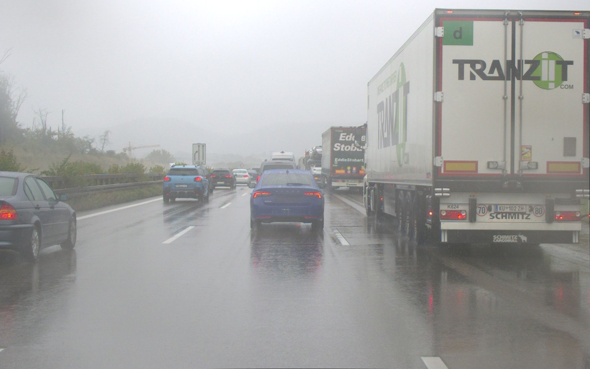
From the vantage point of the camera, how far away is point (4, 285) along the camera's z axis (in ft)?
49.8

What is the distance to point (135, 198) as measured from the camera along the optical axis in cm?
4495

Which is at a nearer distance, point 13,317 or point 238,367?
point 238,367

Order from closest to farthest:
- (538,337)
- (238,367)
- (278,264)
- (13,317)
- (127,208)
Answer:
(238,367) → (13,317) → (538,337) → (278,264) → (127,208)

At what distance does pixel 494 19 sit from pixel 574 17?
1292 millimetres

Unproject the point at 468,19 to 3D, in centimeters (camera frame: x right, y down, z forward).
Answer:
(283, -258, 1692)

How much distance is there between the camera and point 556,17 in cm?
1691

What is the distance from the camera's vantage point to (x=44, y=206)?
15314 mm

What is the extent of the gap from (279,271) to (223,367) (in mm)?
16190

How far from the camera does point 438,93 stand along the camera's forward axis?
668 inches

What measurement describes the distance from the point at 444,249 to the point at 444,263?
0.23 meters

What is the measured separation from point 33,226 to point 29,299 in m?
1.12

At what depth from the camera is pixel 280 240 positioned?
24.1 meters

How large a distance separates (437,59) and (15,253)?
7.20 metres

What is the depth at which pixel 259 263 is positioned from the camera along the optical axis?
24089 millimetres

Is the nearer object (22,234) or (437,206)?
(22,234)

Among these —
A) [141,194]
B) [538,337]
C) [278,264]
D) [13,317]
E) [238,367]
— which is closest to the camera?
[238,367]

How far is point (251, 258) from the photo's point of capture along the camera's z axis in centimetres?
2401

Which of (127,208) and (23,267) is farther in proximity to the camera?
(127,208)

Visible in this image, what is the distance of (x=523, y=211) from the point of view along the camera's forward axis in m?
17.0

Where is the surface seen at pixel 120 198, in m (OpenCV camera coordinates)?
(-6.83, 0.69, 41.79)

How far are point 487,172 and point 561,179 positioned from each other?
1223 mm

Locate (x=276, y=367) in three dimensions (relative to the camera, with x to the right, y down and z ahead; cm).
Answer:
(-13, 140, 798)
